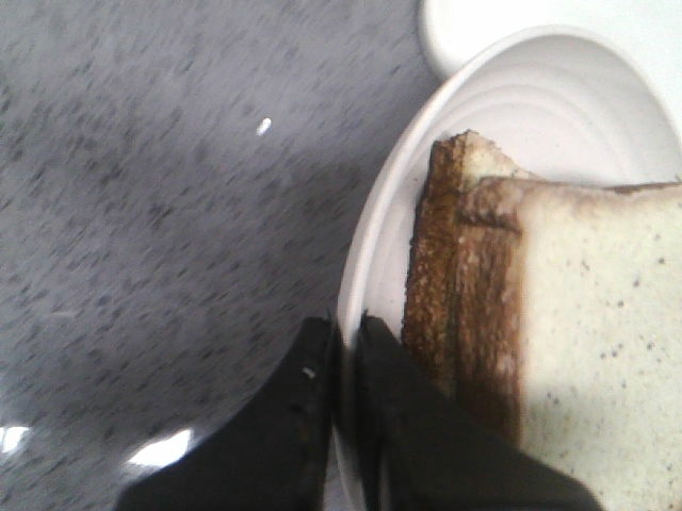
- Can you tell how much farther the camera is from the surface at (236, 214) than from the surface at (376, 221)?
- 8.1 cm
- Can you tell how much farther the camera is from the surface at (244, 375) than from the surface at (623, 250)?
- 5.0 cm
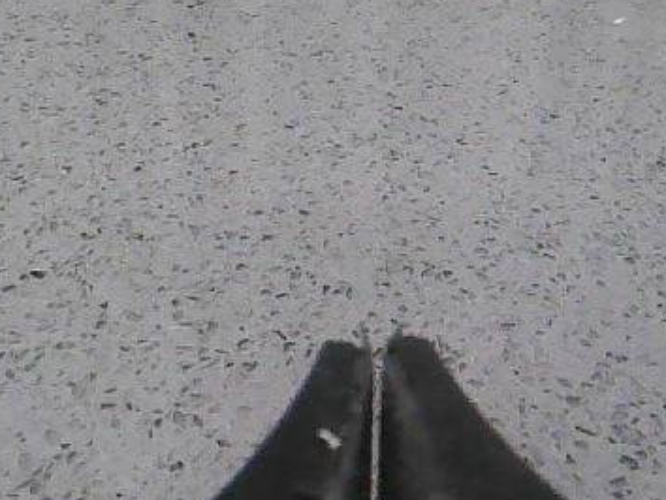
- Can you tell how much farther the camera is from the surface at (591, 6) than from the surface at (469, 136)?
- 7.5 cm
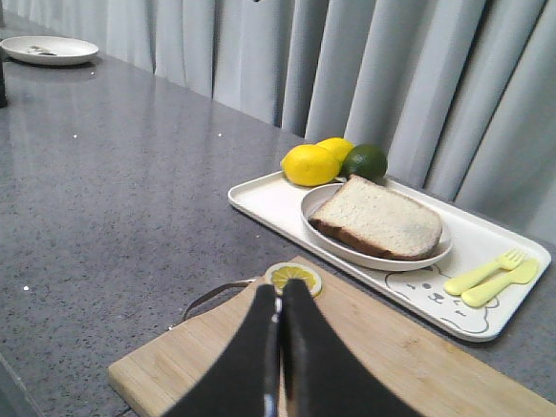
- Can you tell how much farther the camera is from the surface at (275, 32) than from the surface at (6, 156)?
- 24.2 cm
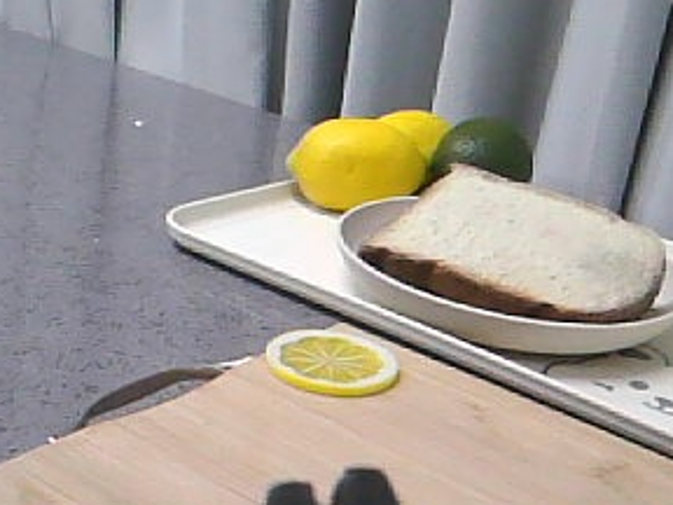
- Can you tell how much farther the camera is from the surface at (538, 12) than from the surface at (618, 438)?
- 40.6 cm
